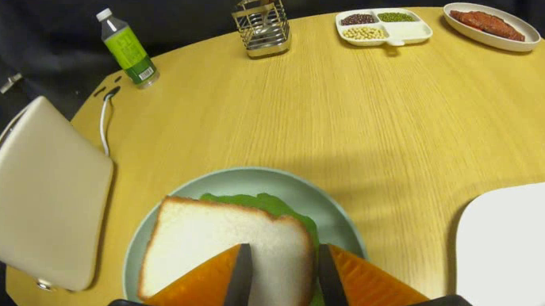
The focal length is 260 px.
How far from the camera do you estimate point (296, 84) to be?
13.26 inches

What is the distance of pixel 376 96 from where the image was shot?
0.279 metres

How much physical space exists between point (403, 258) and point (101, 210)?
1.046ft

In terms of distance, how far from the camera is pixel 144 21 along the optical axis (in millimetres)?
543

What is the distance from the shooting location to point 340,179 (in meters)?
0.225

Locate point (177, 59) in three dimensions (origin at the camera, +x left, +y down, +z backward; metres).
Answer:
(0.225, -0.248, -0.542)

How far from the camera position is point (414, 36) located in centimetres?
31.8

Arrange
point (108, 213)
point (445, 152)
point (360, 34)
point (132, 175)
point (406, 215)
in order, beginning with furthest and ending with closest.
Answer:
point (360, 34)
point (132, 175)
point (108, 213)
point (445, 152)
point (406, 215)

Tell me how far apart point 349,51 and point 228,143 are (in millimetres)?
241

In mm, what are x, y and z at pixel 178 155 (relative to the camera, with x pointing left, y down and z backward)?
(117, 4, -307)

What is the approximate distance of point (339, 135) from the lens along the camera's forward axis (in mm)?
258

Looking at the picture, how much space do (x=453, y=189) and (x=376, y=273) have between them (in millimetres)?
133

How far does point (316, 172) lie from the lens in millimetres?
237

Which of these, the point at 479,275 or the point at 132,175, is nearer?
the point at 479,275

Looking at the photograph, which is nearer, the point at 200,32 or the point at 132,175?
the point at 132,175

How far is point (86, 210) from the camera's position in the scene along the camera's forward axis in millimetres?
233

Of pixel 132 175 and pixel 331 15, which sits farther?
pixel 331 15

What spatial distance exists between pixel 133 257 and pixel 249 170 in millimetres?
144

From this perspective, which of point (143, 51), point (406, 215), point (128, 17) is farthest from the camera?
point (128, 17)

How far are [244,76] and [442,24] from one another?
0.394 metres

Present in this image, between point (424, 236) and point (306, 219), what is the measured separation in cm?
9.5

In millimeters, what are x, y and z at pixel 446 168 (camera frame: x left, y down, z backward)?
(-154, 17, -195)

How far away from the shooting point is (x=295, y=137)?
27.3cm
